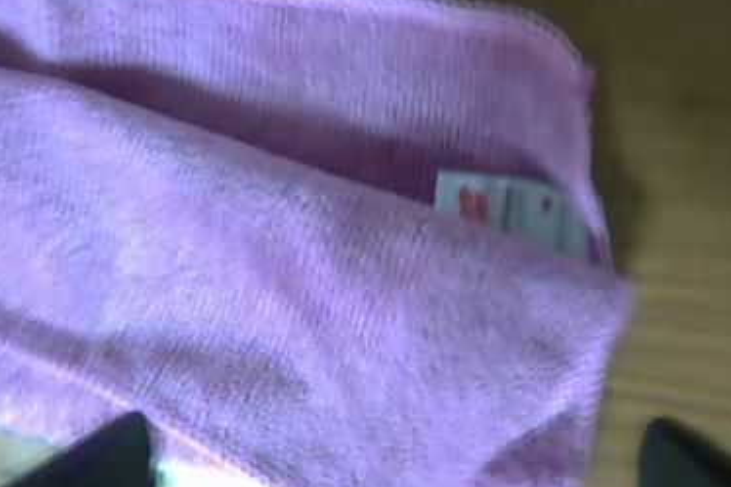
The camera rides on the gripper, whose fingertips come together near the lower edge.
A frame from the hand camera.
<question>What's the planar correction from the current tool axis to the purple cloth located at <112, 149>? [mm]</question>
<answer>64 millimeters left, then 28 millimeters up</answer>
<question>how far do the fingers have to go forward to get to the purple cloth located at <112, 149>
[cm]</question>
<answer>Approx. 6.7 centimeters</answer>
